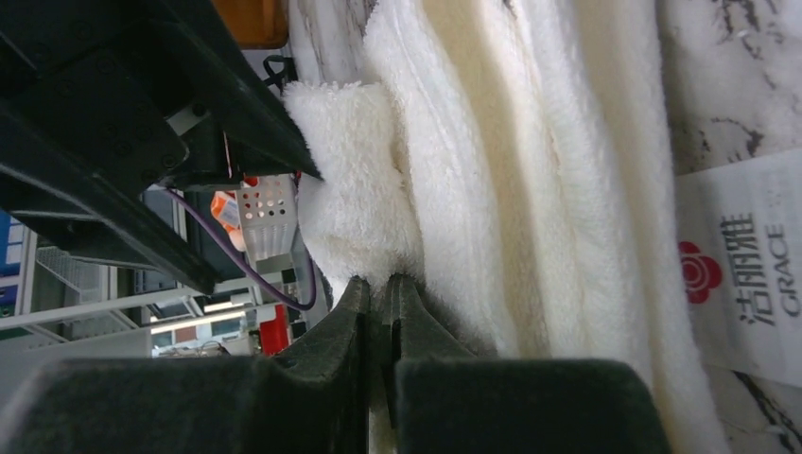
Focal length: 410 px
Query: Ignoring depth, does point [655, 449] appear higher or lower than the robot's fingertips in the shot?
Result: In the shot, point [655, 449] appears lower than the robot's fingertips.
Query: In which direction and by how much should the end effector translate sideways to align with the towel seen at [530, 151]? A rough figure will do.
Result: I'd say 3 cm to the right.
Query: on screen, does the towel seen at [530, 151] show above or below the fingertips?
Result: In the image, the towel seen at [530, 151] is above the fingertips.
